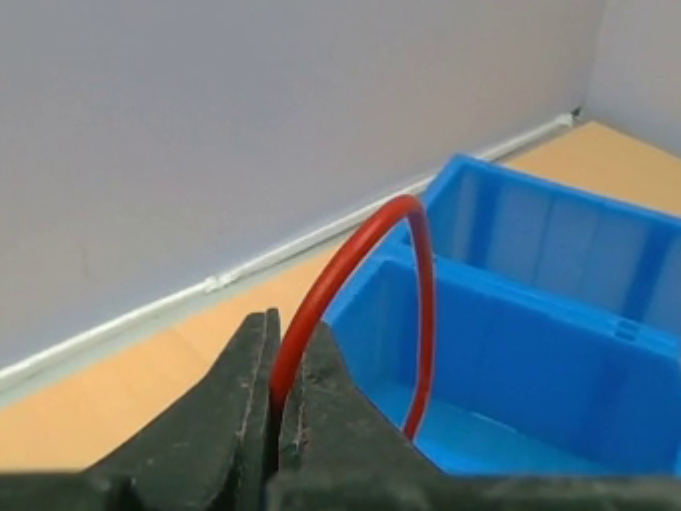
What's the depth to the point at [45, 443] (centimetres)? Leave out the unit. 53.5
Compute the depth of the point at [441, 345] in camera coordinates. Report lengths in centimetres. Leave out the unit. 55.6
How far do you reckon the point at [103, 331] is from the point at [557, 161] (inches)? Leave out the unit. 20.9
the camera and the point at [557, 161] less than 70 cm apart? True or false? false
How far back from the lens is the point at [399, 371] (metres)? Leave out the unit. 0.587
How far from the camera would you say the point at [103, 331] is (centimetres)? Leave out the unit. 62.4
